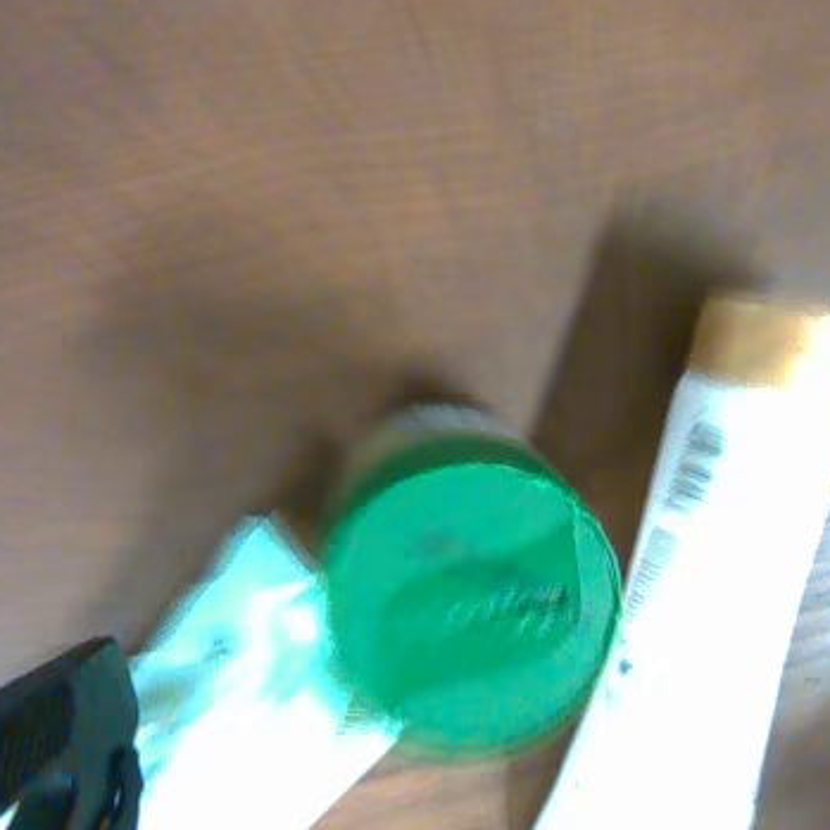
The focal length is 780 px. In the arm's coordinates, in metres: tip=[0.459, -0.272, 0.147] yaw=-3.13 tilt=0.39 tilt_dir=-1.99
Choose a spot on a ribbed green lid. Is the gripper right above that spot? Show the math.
Ribbed green lid: pixel (467, 560)
Spot straight below the gripper: (461, 532)
Gap right in the picture ~ 0.001 m
Gap up in the picture ~ -0.006 m
Picture right, in the arm's axes = (cos(yaw), sin(yaw)) = (cos(-3.13), sin(-3.13)) = (-1.000, -0.012)
Picture up, in the arm's axes = (-sin(yaw), cos(yaw)) = (0.012, -1.000)
Move = gap right * picture right + gap up * picture up = 0.001 * (-1.000, -0.012) + (-0.006) * (0.012, -1.000) = (-0.001, 0.006) m
New position = tip + move = (0.459, -0.272) + (-0.001, 0.006) = (0.458, -0.266) m
Length of the move = sqrt((-0.001)**2 + 0.006**2) = 0.006 m
Lined up (within 0.02 m)? 0.006 < 0.02, so yes
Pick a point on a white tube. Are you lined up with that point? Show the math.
White tube: pixel (664, 759)
Spot straight below the gripper: (461, 532)
Gap right in the picture ~ 0.063 m
Gap up in the picture ~ -0.083 m
Picture right, in the arm's axes = (cos(yaw), sin(yaw)) = (cos(-3.13), sin(-3.13)) = (-1.000, -0.012)
Picture up, in the arm's axes = (-sin(yaw), cos(yaw)) = (0.012, -1.000)
Move = gap right * picture right + gap up * picture up = 0.063 * (-1.000, -0.012) + (-0.083) * (0.012, -1.000) = (-0.064, 0.082) m
New position = tip + move = (0.459, -0.272) + (-0.064, 0.082) = (0.395, -0.190) m
Length of the move = sqrt((-0.064)**2 + 0.082**2) = 0.104 m
Lined up (within 0.02 m)? 0.104 >= 0.02, so no
